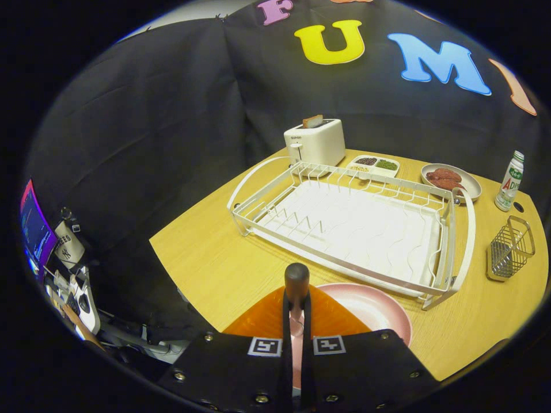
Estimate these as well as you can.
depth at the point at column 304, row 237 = 35 centimetres.
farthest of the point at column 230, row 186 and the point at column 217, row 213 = The point at column 230, row 186.
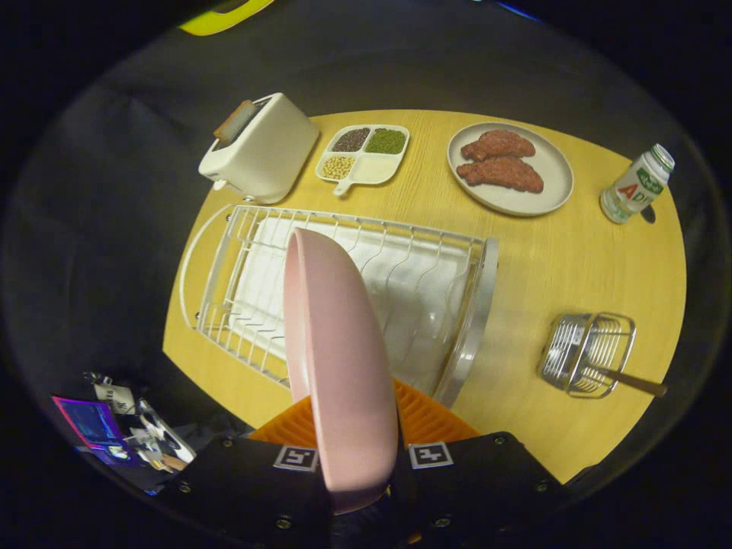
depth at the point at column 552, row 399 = 22 centimetres.
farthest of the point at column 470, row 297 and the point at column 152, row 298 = The point at column 152, row 298.
